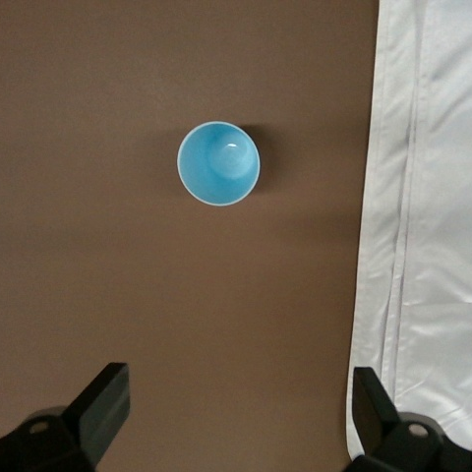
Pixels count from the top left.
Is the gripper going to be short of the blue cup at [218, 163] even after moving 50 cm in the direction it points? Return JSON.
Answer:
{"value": false}
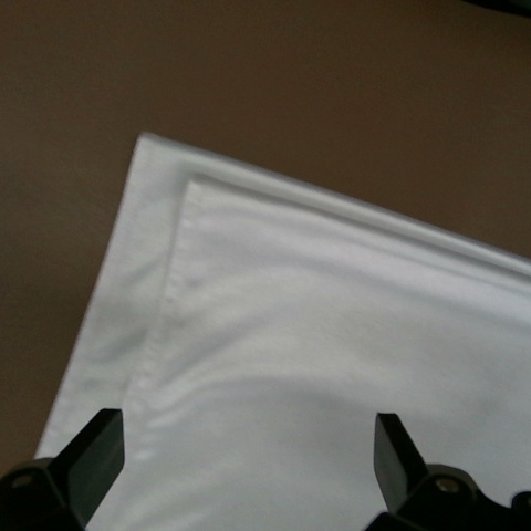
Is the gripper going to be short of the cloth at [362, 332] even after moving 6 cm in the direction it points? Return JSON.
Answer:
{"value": true}
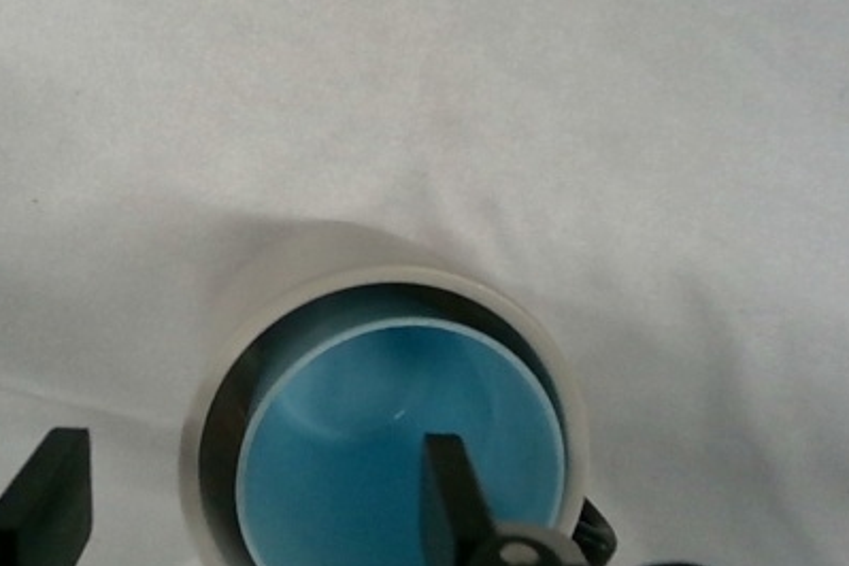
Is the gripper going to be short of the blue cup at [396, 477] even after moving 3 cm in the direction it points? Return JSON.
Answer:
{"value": true}
